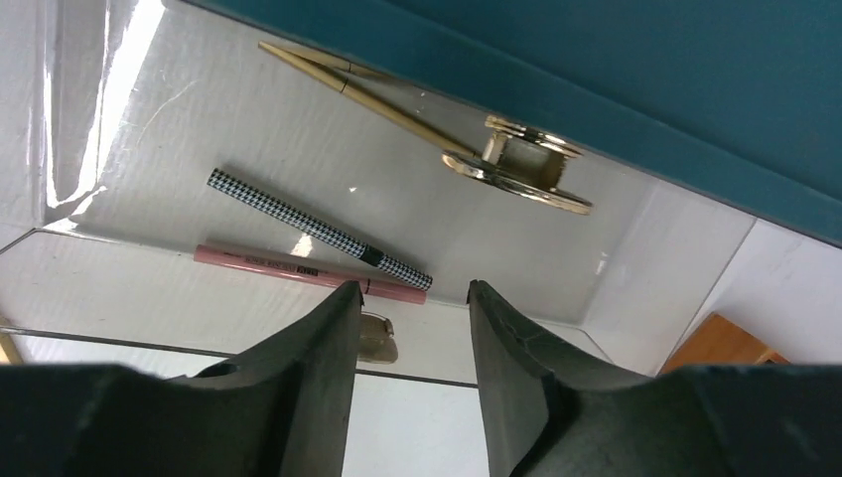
> Is the thin pink pencil located at (261, 265) lost if only the left half of the frame is kept?
no
> In a list sorted by decreasing x-coordinate, would an object exactly at the image centre come before or after the thin pink pencil located at (261, 265)?
before
